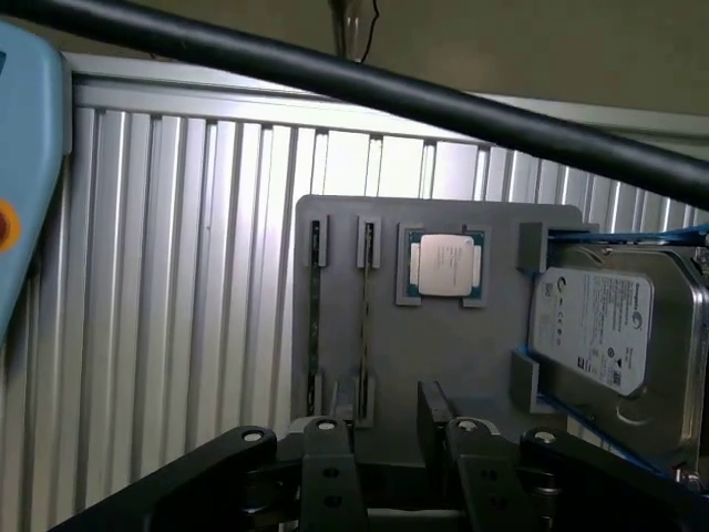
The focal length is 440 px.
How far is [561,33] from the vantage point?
3.377 feet

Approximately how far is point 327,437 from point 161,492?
1.53 inches

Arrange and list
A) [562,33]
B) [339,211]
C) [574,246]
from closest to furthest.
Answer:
[574,246]
[339,211]
[562,33]

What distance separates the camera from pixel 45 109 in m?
0.274

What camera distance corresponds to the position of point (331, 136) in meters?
0.316

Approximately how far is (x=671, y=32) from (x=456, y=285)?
1.161 meters

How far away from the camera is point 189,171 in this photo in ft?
1.037

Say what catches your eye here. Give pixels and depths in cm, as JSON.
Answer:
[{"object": "ram", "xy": [366, 323], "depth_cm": 31.0}, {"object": "grey holder", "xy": [487, 359], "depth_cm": 31.7}]

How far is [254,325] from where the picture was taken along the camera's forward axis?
32.2 cm

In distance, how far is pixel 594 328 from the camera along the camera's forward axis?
0.235m

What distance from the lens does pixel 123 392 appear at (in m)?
0.322

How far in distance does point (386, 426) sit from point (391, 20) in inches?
39.57

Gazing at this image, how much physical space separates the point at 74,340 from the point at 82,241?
74 millimetres

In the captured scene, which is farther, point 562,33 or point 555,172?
point 562,33

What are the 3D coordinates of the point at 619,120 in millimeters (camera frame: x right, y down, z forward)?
(197, -112, 319)

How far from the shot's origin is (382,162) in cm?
31.7

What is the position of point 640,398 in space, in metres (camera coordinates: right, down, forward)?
(0.132, 0.059, 0.199)

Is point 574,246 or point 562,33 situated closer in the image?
point 574,246
